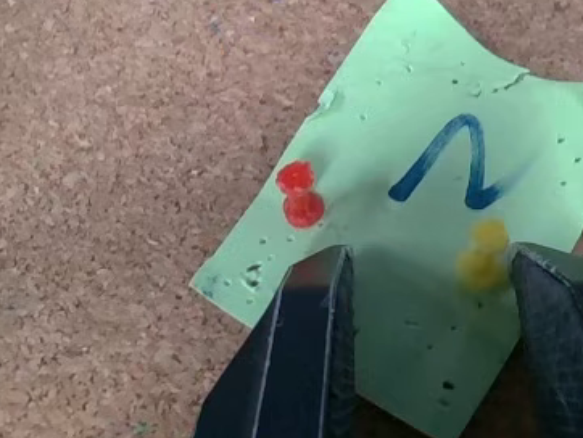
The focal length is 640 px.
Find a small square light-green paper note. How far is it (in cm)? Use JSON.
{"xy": [416, 90], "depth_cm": 12.8}
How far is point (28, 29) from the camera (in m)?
0.144
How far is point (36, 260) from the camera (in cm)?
11.4
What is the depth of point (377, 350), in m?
0.103
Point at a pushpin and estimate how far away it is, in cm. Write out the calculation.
Position in the image: (305, 206)
Edge pixels: (293, 163), (308, 226)
Size in pixels = sqrt((308 - 293)^2 + (226 - 163)^2) = 65 px
Real size: about 1.2 cm
Distance = focal length * real size / size in pixels = 640 * 1.2 / 65 = 11.8 cm
